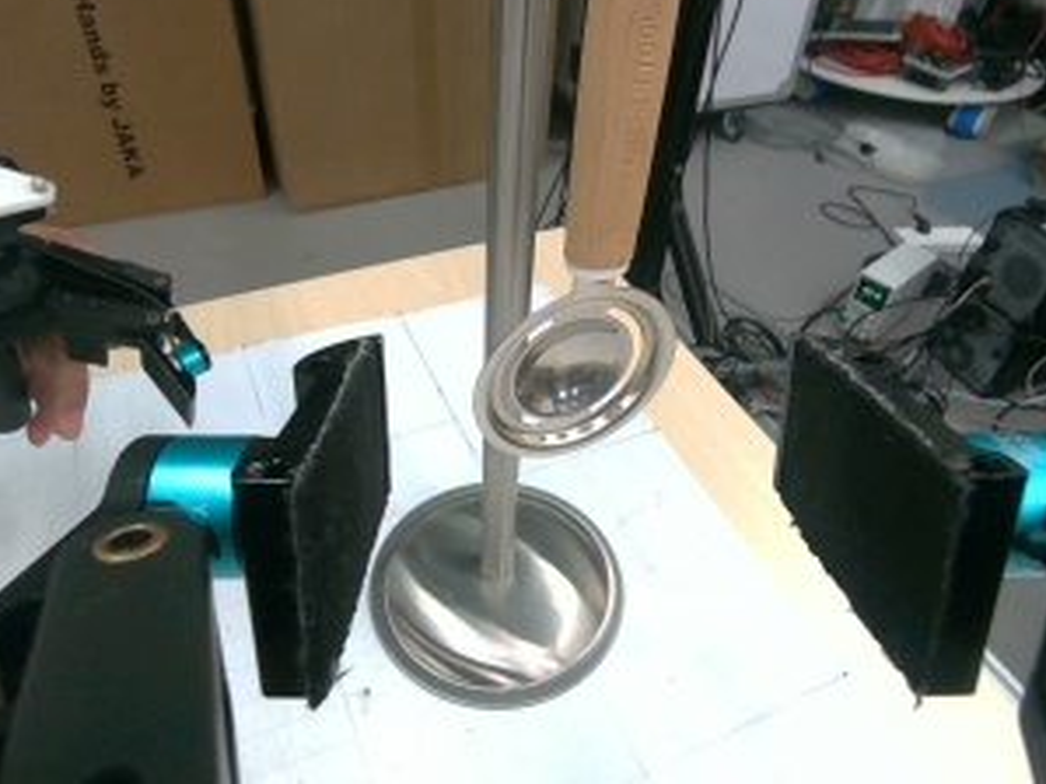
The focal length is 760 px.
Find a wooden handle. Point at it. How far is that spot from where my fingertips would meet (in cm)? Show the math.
Where the fingertips would meet: pixel (567, 407), depth ≈ 11.2 cm
Wooden handle: pixel (606, 222), depth ≈ 20.3 cm
Ahead = object depth − fingertip depth = 20.3 − 11.2 = 9.1 cm
Right of the fingertips ≈ 1.8 cm
Down from the fingertips ≈ -4.4 cm
Total distance = √(ahead² + right² + down²) = √(9.1² + 1.8² + (-4.4)²) = 10.3 cm
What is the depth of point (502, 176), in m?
0.26
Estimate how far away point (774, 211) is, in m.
2.09
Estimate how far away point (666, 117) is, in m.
1.40
